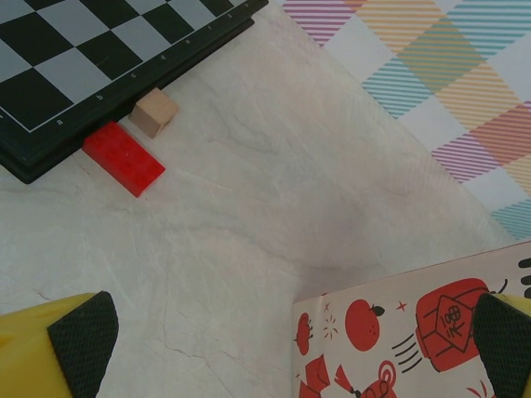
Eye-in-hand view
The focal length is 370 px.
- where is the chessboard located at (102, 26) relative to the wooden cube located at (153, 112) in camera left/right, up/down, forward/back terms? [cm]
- 4.4 centimeters left, 7.7 centimeters up, 0.7 centimeters back
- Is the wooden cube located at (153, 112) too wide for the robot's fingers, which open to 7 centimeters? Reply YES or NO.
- NO
